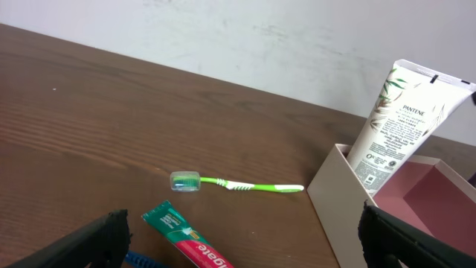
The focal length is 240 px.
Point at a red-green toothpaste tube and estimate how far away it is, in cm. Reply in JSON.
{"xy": [162, 217], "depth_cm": 25.8}
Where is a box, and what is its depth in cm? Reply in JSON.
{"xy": [427, 196], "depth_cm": 36.8}
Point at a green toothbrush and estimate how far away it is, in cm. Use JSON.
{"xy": [186, 179], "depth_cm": 30.7}
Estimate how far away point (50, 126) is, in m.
0.33
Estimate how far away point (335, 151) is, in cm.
31.2
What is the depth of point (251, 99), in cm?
56.8
